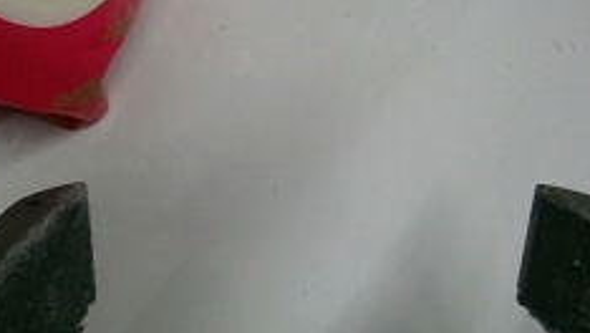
[INFO] the surface at <535, 29> camera depth: 18.7 centimeters
[INFO] which nearer the surface at <41, 225> or the surface at <553, 145>: the surface at <41, 225>
[INFO] the surface at <535, 119> camera range: 16.4 centimeters
[INFO] Euclidean the surface at <535, 119>–the surface at <535, 29>: 4.1 centimeters
[INFO] the surface at <41, 225> to the surface at <233, 331> dist: 5.3 centimeters
[INFO] depth at the surface at <266, 187>: 13.7 centimeters
[INFO] estimated depth of the surface at <346, 303>: 12.3 centimeters
[INFO] straight-line distance the surface at <346, 303> to the surface at <266, 187>: 3.4 centimeters
